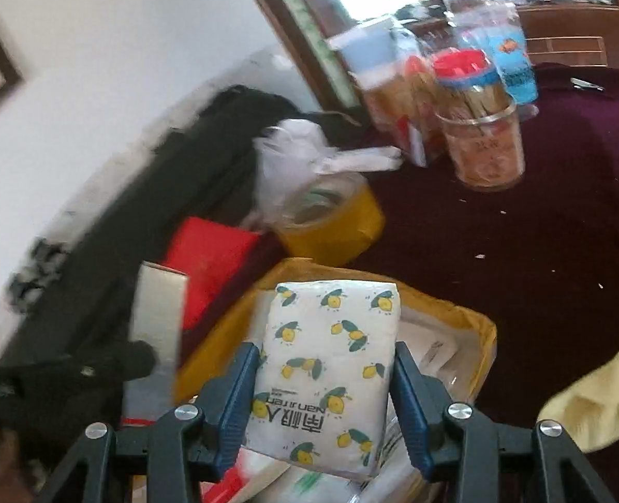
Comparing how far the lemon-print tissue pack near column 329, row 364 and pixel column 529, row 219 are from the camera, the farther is pixel column 529, row 219.
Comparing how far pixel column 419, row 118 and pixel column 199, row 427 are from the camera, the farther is pixel column 419, row 118.
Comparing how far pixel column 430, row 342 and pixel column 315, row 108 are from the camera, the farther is pixel column 315, row 108.
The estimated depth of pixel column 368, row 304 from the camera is 10.8 centimetres.
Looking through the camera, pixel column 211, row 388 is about 9.2 centimetres away.
